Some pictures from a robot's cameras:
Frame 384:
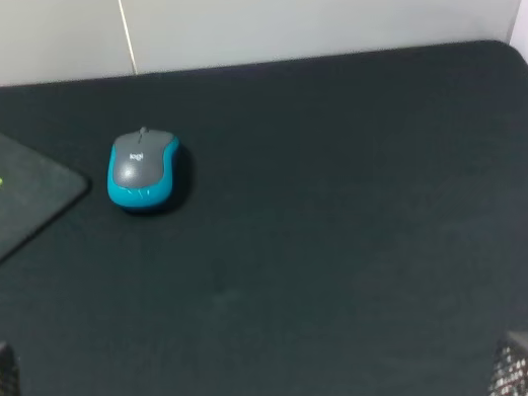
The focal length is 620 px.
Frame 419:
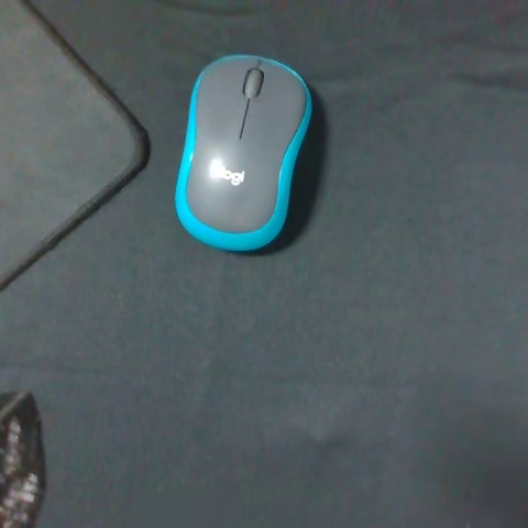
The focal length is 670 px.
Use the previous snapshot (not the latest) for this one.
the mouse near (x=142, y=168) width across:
5.5 centimeters
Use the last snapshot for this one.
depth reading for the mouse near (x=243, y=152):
30.7 centimeters
